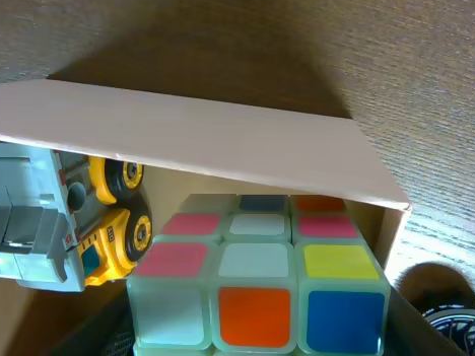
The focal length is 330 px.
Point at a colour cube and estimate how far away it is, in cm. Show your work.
Pixel: (168, 279)
Edges: (129, 294), (207, 296)
Size in the image = √((207 - 129)² + (296 - 294)²) = 78 px
Actual size ≈ 1.8 cm
Distance = focal length · actual size / size in the image = 330 · 1.8 / 78 = 7.6 cm
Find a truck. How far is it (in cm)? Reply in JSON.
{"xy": [65, 239], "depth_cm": 15.0}
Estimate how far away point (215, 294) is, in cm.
7.4
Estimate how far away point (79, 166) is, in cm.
15.9
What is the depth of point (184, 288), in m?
0.07
